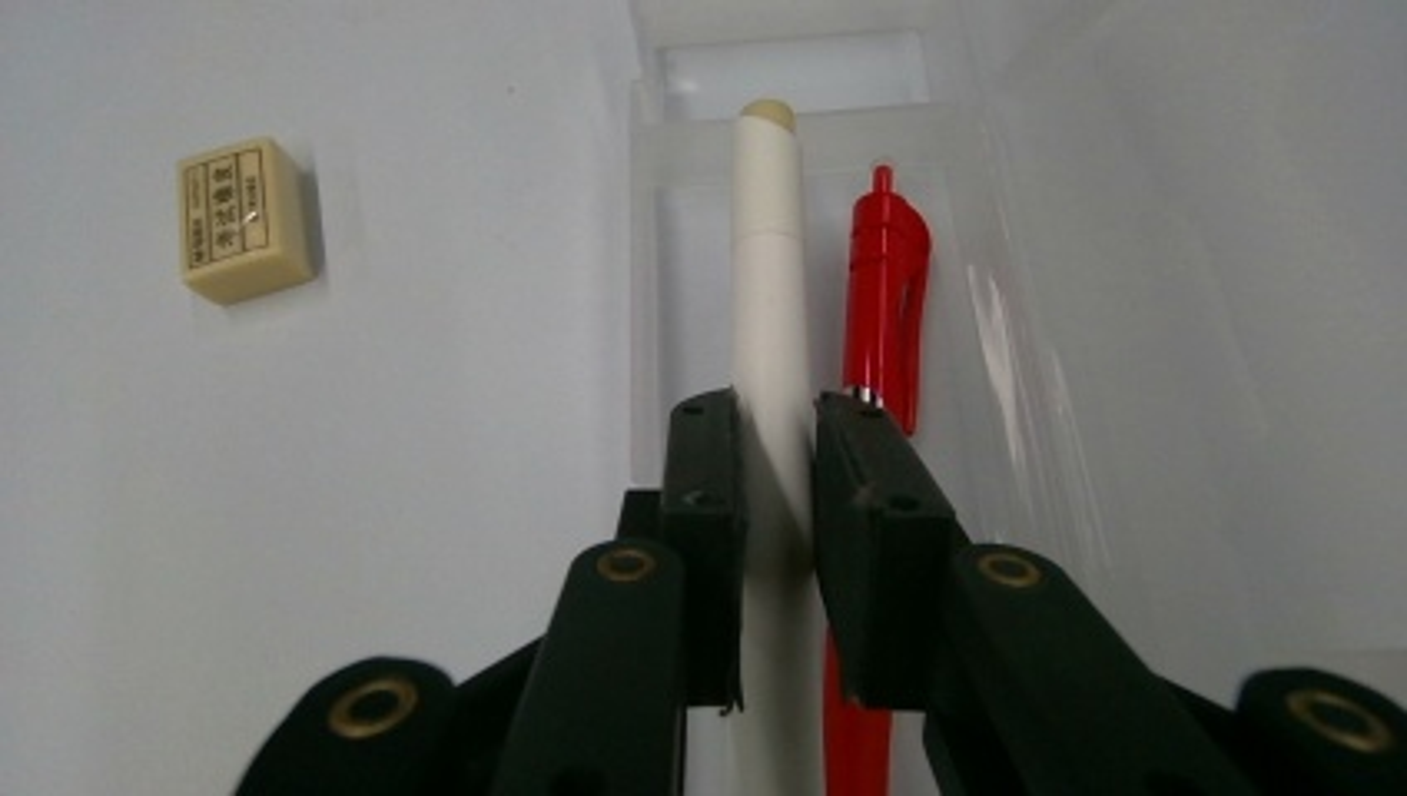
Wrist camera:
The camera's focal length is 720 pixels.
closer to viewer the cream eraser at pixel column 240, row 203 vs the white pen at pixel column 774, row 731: the white pen
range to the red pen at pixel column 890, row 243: 6 inches
